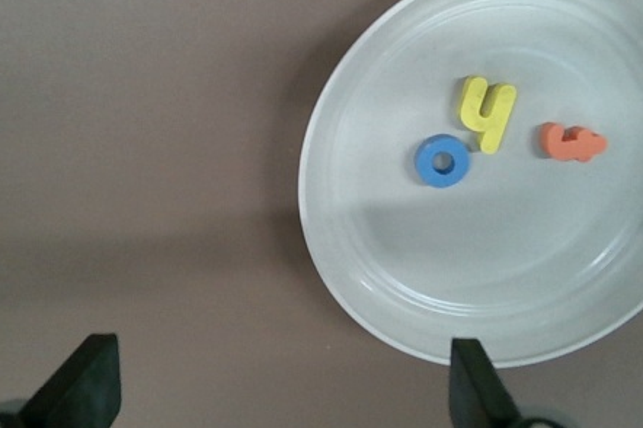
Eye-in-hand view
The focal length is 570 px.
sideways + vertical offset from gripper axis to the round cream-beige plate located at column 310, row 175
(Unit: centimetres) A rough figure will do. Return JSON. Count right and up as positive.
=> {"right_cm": 0, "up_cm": 4}
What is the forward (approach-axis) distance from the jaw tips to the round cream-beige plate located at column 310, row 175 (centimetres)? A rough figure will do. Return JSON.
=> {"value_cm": 9}
